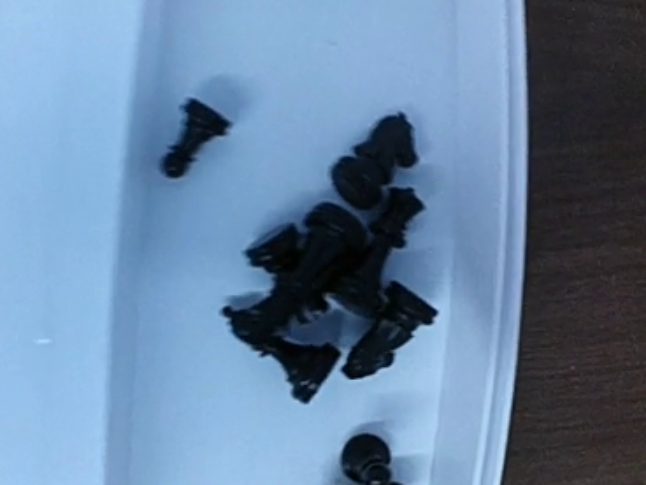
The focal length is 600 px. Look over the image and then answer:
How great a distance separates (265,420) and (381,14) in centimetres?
13.6

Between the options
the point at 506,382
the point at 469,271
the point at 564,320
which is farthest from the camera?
the point at 564,320

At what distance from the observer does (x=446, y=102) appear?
19.0cm

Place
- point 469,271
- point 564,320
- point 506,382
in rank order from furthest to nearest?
point 564,320
point 469,271
point 506,382

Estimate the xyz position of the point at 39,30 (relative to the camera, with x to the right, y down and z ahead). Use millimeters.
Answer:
(-93, -72, 175)

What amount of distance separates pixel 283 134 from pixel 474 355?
8.7cm

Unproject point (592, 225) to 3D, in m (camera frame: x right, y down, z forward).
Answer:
(0.096, -0.006, 0.199)

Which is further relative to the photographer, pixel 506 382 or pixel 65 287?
pixel 65 287

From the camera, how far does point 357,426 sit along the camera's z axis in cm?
18.1

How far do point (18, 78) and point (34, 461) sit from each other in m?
0.128

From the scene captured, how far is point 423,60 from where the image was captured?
0.190m

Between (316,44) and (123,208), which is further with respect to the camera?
(316,44)

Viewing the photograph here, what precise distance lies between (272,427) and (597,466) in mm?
122

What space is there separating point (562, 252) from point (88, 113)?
0.540 feet

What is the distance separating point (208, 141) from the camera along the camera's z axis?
0.177m

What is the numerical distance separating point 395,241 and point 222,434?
0.260ft

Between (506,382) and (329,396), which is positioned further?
(329,396)

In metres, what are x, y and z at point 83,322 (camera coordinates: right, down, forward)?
(-0.074, 0.025, 0.173)

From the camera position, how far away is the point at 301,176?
18.3cm

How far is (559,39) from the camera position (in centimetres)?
20.2

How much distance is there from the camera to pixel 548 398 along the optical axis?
0.636 ft

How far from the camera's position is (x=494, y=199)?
158mm

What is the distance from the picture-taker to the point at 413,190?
178mm
